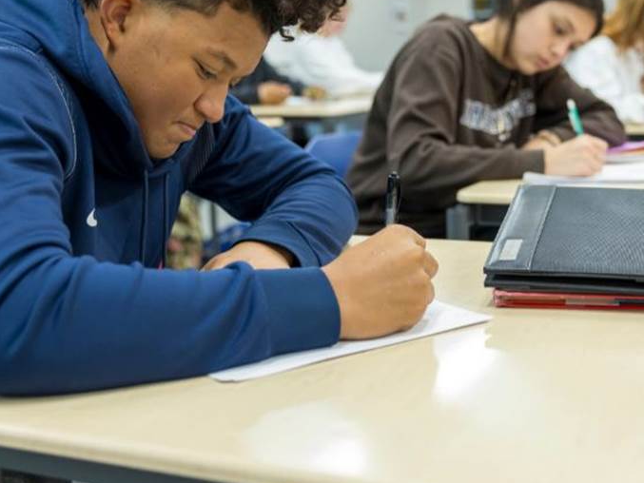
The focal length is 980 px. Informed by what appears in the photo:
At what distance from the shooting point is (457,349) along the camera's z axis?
88cm

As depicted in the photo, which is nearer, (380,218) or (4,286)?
(4,286)

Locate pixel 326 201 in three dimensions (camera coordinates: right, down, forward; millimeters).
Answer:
(6, -53, 1264)

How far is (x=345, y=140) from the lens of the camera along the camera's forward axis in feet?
7.61

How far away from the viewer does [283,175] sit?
135 cm

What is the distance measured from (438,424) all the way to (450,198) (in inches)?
50.4

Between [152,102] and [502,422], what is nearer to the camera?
[502,422]

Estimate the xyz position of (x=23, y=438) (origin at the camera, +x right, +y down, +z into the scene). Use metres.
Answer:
(-0.22, 0.14, 0.72)

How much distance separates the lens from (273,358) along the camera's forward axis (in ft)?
2.79

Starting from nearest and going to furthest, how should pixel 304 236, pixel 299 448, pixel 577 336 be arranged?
pixel 299 448, pixel 577 336, pixel 304 236

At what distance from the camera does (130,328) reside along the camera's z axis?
0.77 meters

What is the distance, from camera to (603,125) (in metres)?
2.26

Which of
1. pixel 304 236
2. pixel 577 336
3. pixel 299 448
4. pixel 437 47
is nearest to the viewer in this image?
pixel 299 448

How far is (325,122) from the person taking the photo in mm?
4013

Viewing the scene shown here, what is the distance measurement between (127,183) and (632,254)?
0.57 meters

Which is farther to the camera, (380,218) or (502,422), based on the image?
(380,218)

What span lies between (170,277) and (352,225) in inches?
20.4

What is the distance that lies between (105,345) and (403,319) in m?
0.28

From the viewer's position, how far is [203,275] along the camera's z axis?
0.82 m

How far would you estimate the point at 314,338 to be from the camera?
861mm

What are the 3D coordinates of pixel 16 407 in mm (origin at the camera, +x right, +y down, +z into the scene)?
(-235, 127, 767)

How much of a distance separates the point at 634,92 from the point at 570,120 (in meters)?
0.93

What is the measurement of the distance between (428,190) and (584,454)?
4.32 ft
